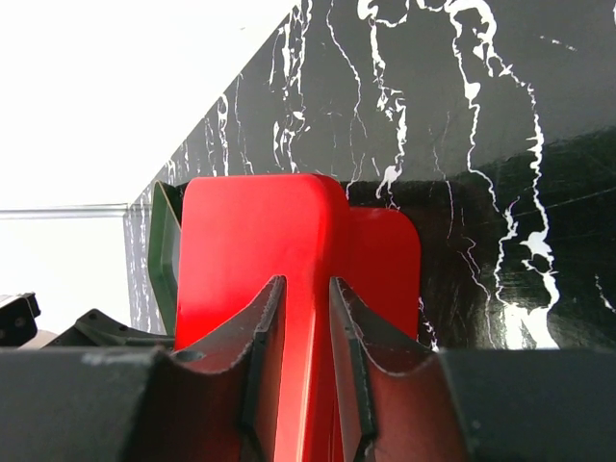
How much distance separates the camera from the surface at 309,66? Reply in plain English.
Its depth is about 256 mm.
How much distance separates the camera from the surface at 368,270? Reply in plain English.
Its depth is about 160 mm.
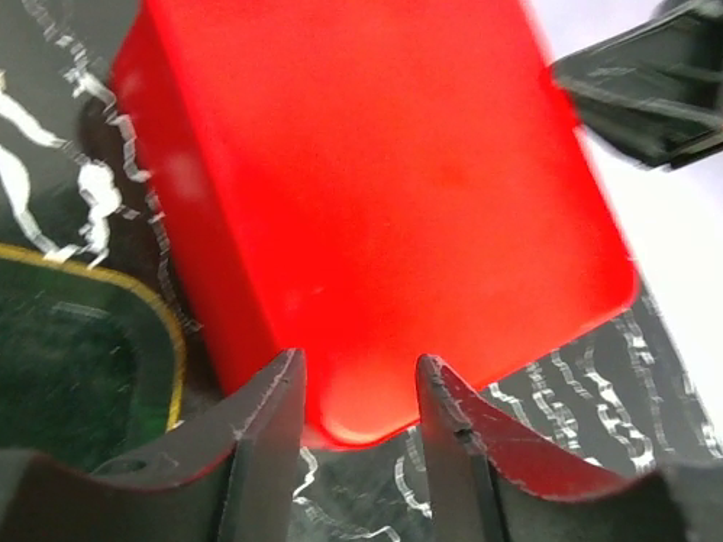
How much distance separates the camera from the surface at 531,58? Reply in plain English.
Its depth is about 278 mm.
How much distance separates the camera from the surface at 494,206? Reply in plain English.
Its depth is about 242 mm.
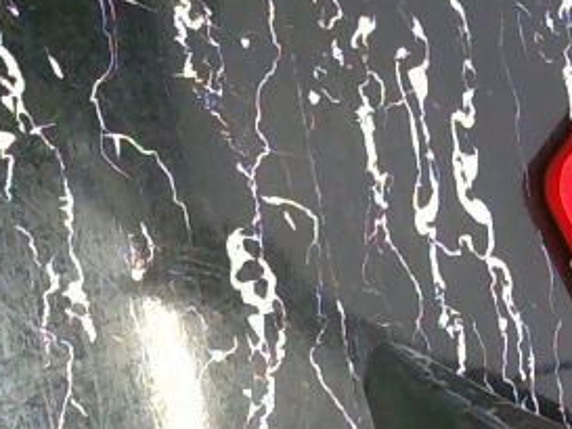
How much distance separates the camera from the surface at 137,365? Reply in plain English.
Its depth is about 351 mm.
How much distance separates the camera from the surface at 143,314? Reply in plain English.
Its depth is about 355 mm.
